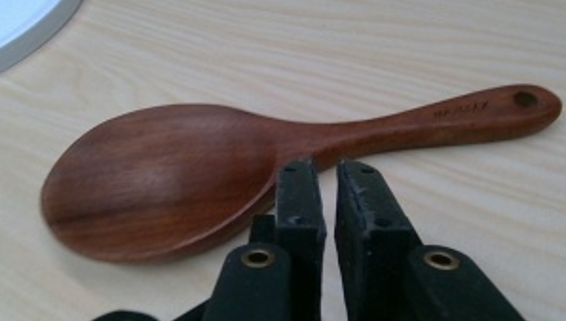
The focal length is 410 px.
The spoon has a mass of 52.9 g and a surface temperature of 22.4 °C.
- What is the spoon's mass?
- 52.9 g
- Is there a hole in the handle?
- Yes, near its end.
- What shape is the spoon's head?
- A wide oval.
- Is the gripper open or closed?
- The gripper is slightly open, with a narrow gap between its fingers.
- i need the depth for the dark wooden spoon seen at [196, 169]
- 160 millimetres
- quick check: the spot at pixel [358, 101] or the spot at pixel [475, 132] closer to cam?
- the spot at pixel [475, 132]
